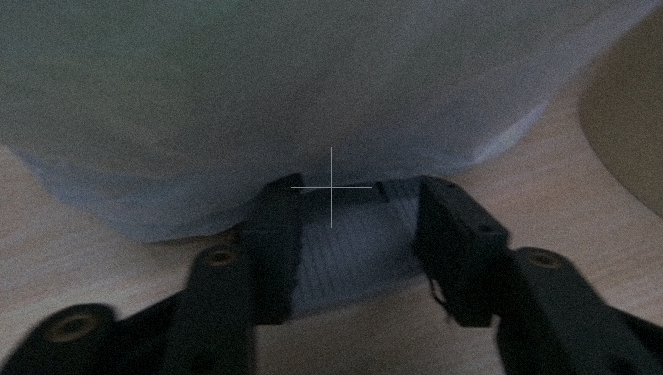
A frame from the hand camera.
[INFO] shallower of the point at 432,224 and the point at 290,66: the point at 290,66
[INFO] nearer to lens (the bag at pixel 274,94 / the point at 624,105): the bag at pixel 274,94
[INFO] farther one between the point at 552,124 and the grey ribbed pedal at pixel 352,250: the point at 552,124
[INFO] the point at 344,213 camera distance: 126 mm
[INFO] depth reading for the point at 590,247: 138 mm
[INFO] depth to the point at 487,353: 112 mm
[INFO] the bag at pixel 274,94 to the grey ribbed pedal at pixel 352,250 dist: 60 mm
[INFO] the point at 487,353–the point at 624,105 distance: 128 mm
